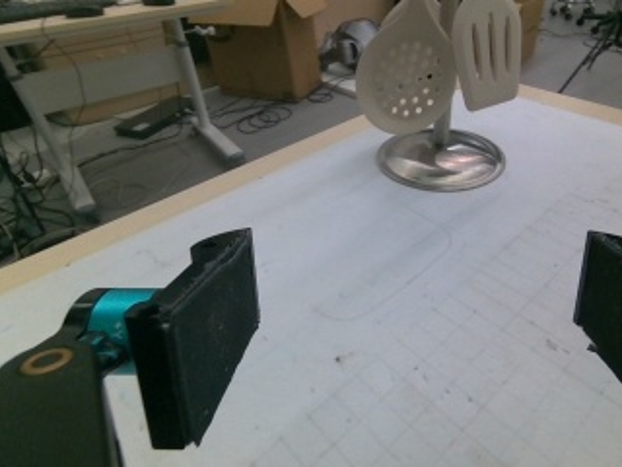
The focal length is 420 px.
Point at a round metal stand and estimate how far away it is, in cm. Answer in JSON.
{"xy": [455, 166], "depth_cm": 46.7}
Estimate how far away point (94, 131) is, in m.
2.10
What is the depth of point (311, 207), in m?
0.43
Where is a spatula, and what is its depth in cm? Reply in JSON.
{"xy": [488, 20], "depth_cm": 35.7}
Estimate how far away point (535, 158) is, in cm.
48.9
